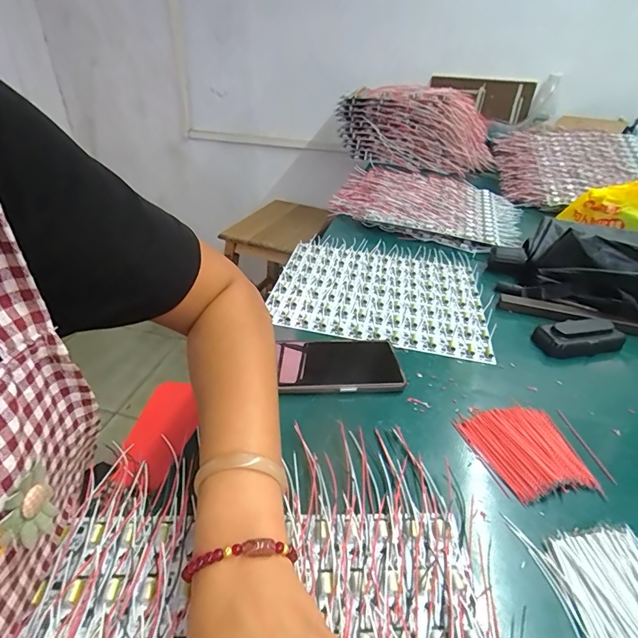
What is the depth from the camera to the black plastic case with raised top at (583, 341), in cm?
52.0
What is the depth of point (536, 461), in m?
0.374
